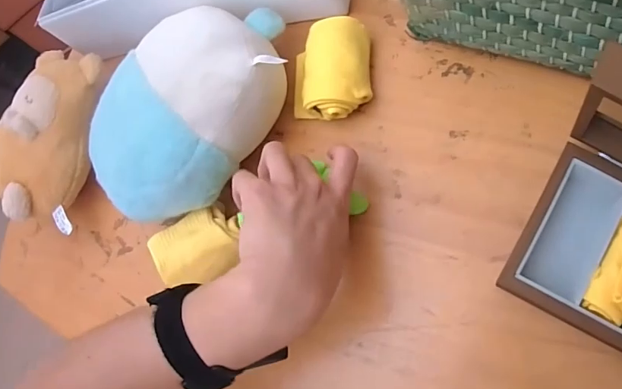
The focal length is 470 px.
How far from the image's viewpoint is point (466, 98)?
15.41 inches

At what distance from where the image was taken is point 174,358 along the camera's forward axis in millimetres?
267

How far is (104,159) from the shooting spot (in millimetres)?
421

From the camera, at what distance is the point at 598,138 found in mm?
291

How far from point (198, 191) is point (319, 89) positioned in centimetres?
13.5

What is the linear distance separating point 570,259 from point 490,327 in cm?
8.5

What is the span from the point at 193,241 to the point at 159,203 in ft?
0.147

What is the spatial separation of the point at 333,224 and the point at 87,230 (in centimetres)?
36.0

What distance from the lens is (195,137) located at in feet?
1.212

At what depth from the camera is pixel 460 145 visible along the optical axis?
0.380 metres

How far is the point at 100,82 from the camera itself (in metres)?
0.503

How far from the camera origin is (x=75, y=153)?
47.9 centimetres

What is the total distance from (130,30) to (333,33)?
23.0cm

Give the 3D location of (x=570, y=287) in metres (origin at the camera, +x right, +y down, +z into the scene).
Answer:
(0.203, 0.074, 0.322)

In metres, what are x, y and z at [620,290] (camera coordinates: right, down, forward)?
(0.205, 0.065, 0.258)

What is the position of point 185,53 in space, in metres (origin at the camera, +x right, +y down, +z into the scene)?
(-0.112, -0.119, 0.380)

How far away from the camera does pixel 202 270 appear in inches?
15.65

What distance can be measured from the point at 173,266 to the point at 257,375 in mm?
123
